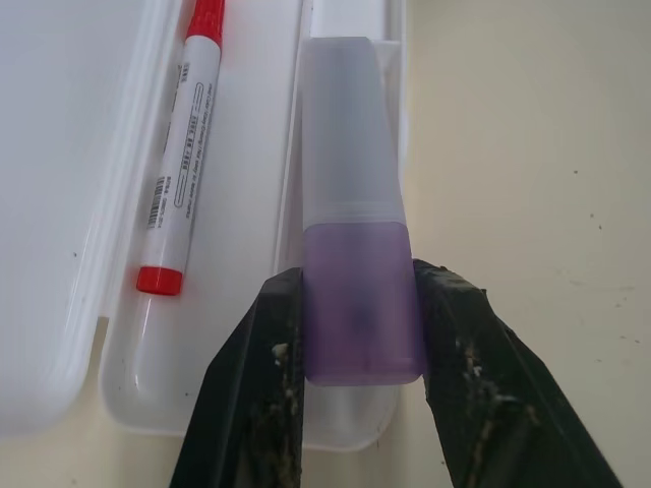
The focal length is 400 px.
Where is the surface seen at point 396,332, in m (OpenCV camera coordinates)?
(0.015, 0.018, 0.085)

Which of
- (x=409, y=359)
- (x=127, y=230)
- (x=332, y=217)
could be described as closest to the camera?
(x=409, y=359)

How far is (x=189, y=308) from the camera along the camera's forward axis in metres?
0.14

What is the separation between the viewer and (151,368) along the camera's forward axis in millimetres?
131

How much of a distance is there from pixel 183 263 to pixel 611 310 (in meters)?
0.15

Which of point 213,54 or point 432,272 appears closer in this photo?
point 432,272

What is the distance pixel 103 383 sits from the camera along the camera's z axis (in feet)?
0.41

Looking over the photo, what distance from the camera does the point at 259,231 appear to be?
0.14 metres

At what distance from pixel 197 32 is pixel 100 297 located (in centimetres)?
10.6

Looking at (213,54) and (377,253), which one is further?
(213,54)

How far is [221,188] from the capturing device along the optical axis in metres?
0.15

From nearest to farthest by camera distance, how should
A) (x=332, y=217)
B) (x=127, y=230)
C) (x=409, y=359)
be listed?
(x=409, y=359)
(x=332, y=217)
(x=127, y=230)

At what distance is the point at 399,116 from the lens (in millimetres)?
141

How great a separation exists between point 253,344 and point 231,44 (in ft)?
0.45

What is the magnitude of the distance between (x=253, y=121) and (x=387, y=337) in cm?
10.3

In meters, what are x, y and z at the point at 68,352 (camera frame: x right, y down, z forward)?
(-0.078, 0.033, 0.121)

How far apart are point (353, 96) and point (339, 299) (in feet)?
0.26

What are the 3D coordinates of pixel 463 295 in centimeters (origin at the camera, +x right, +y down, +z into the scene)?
(2.6, 1.0, 7.7)

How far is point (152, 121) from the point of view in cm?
14.7

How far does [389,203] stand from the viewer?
0.343 feet

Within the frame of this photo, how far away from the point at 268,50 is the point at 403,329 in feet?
0.42

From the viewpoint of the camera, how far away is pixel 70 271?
137 millimetres

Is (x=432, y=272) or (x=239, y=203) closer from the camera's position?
(x=432, y=272)
